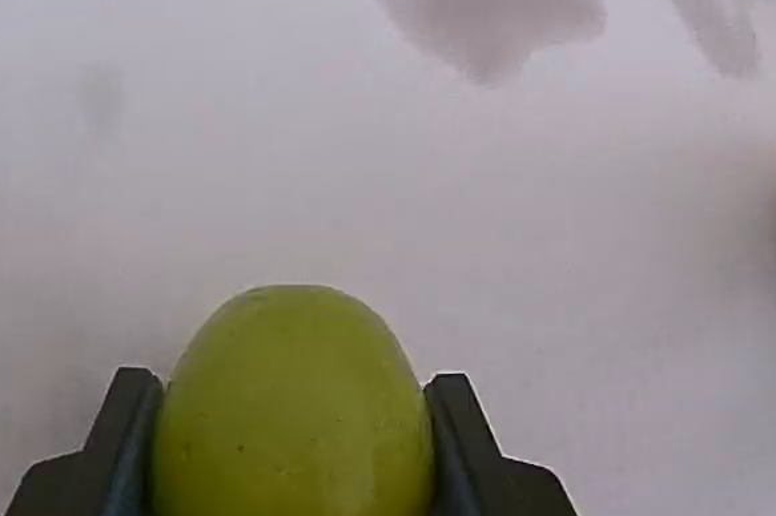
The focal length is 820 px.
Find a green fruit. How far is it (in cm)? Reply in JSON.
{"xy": [293, 426], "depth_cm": 9.3}
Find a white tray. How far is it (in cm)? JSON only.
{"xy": [501, 60], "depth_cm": 16.4}
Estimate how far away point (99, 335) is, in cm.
13.0
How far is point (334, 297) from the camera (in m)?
0.111
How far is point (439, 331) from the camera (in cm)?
14.3
